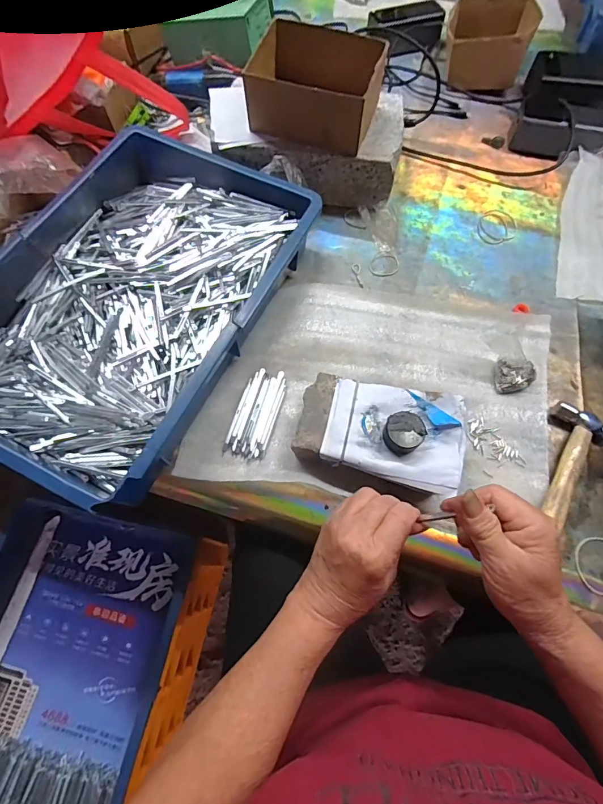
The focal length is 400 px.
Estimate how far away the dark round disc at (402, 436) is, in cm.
40.7
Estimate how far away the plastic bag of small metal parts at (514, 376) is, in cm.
47.5
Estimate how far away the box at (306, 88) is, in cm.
51.0
